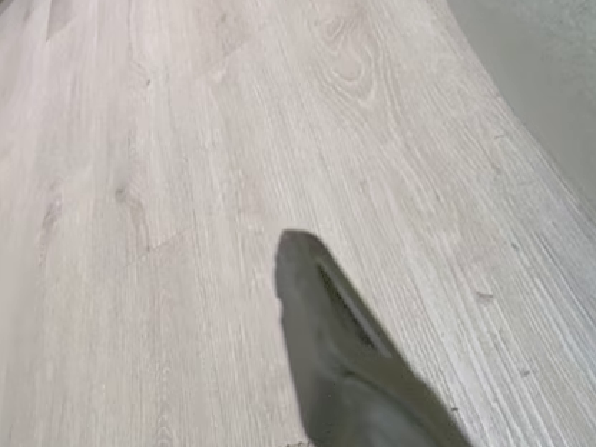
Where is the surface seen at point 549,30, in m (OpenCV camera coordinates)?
(0.114, -0.090, 0.361)

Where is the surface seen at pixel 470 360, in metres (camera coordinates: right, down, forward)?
(0.131, 0.106, 0.635)

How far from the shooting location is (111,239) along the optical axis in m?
1.019

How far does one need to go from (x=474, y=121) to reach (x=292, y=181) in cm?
21.2

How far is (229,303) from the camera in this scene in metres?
0.815

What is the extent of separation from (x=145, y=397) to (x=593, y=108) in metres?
0.604

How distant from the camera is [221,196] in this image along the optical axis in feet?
3.041

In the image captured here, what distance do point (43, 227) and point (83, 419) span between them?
415 mm

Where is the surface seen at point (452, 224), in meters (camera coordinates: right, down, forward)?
(0.136, -0.001, 0.715)

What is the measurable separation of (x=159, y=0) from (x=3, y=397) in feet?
2.679

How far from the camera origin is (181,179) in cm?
100.0

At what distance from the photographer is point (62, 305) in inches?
39.31

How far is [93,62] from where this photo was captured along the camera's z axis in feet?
4.639

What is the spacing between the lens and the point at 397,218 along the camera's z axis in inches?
29.58

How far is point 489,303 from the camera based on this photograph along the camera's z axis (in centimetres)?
65.3

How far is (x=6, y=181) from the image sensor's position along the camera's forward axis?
1344 mm

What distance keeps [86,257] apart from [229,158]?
26.6cm

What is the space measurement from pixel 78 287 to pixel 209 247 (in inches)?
9.45
